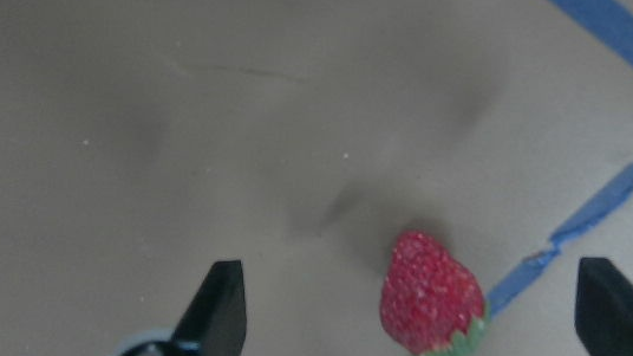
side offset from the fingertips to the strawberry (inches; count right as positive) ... +0.3
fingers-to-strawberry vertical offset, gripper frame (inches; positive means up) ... -0.4
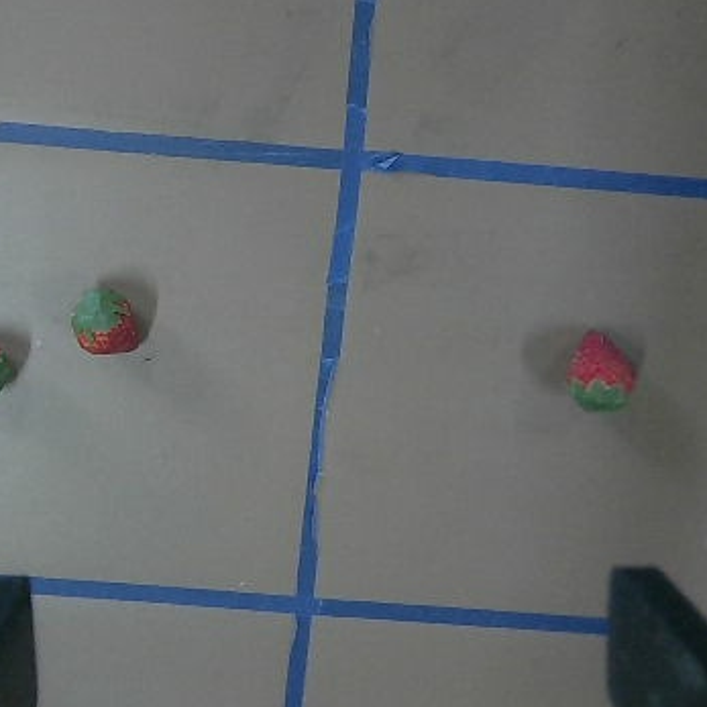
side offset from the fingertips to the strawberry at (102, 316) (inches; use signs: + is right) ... -3.2
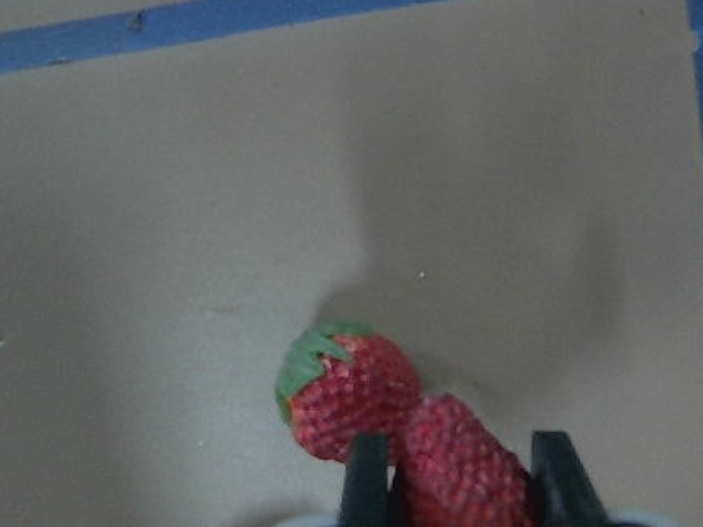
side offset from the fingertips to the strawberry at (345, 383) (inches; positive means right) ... -1.0
